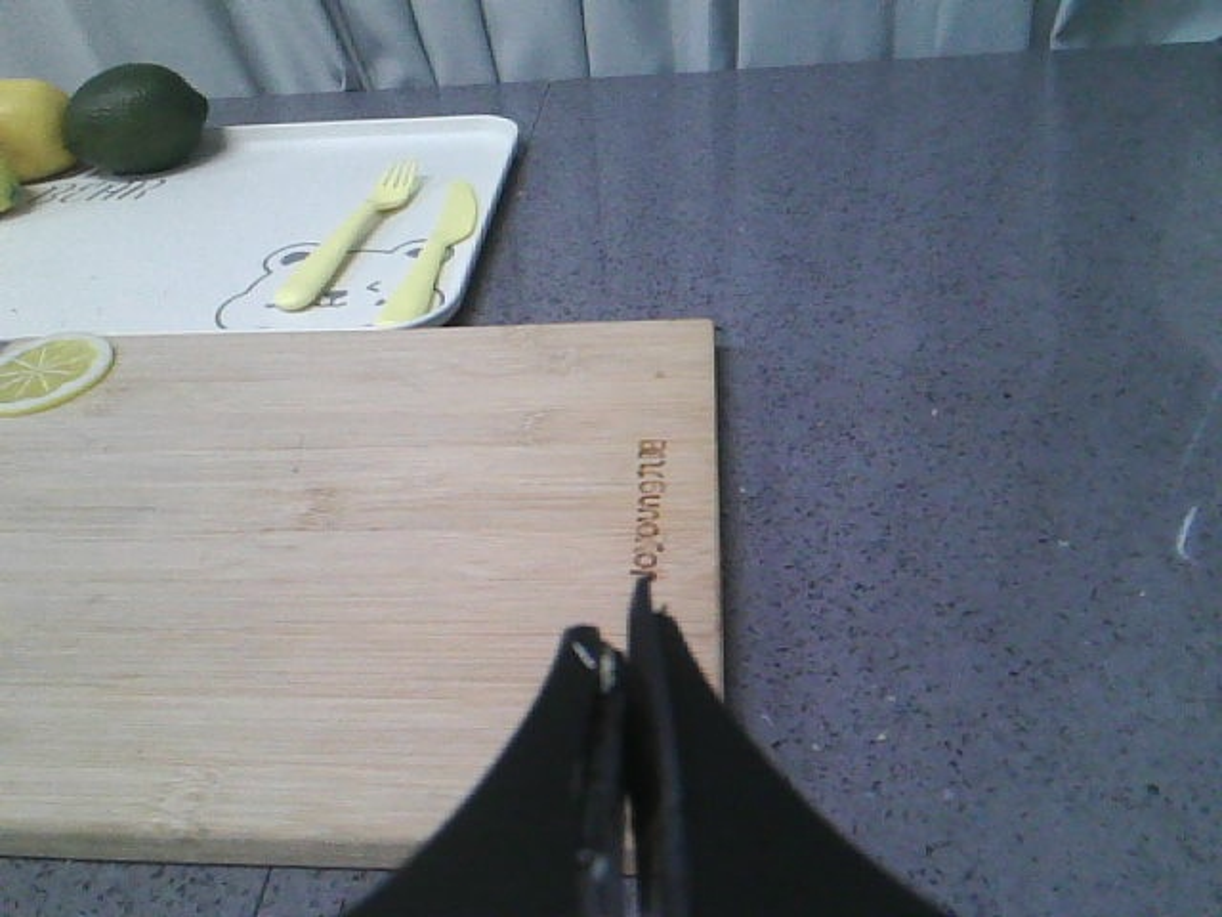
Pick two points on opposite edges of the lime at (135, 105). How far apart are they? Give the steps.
True span ≈ 6.6 cm
Edges: (135, 63), (135, 172)
Span in the image = 172 − 63 = 109 px
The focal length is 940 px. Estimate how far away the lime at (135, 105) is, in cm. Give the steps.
Depth = focal length × true span ÷ span in the image = 940 × 6.6 ÷ 109 = 56.9 cm
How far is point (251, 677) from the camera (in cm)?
28.1
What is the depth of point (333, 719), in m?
0.268
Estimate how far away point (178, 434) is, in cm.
37.7
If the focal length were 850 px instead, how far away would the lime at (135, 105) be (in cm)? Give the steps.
Depth = focal length × true span ÷ span in the image = 850 × 6.6 ÷ 109 = 51.5 cm
